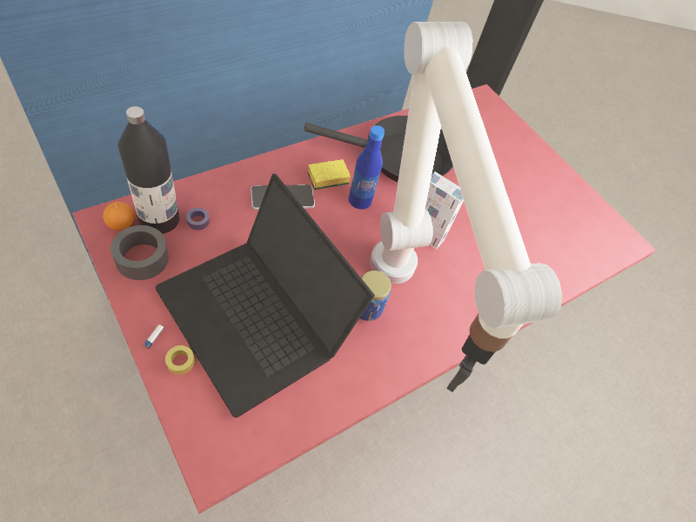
**What's the distance to the bottle at <367, 170> from the camera position? (Unit: m)**
Somewhere near 1.21 meters.

**Report the depth difference of point <516, 129> with respect to the box at <442, 206>. (Unit: m)**
By about 0.40 meters.

**Check whether the distance from the camera to point <46, 130> exceeds 2 meters. Reply YES or NO.**
NO

**How far from point <209, 317> is the box at <442, 206>? (Unit: m)**
Estimated: 0.55 meters.

